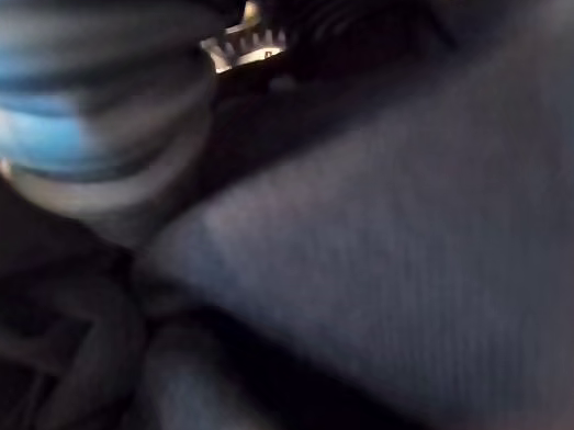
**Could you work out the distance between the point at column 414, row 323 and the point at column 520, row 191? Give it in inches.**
1.4 in

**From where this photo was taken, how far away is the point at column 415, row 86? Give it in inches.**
3.4 in

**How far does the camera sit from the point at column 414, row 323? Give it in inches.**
2.8 in

